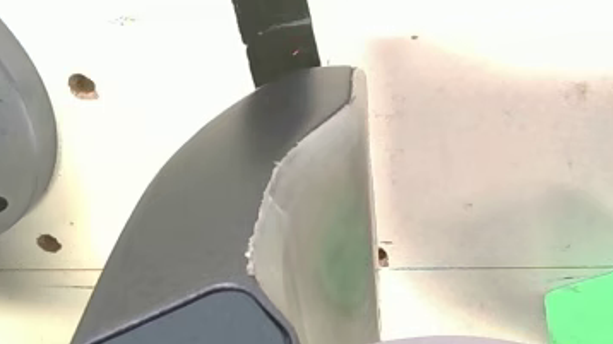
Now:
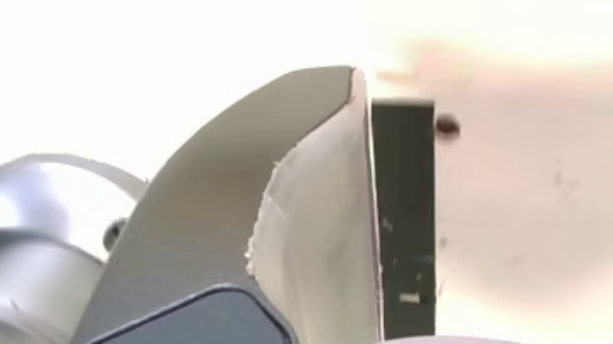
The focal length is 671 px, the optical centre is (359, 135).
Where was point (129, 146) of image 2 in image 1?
out of view
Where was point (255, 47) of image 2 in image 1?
out of view
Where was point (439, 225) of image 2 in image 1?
out of view
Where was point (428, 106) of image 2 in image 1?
out of view
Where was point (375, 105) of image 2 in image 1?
out of view
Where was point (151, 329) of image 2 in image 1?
on the gripper
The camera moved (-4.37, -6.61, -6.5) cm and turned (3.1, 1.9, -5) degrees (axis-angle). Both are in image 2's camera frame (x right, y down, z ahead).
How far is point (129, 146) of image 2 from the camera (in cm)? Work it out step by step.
In image 1: out of view, so can't triangulate
Estimated depth ≈ 23.6 cm
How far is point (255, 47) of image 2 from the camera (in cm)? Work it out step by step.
In image 1: out of view, so can't triangulate
Estimated depth ≈ 21.1 cm
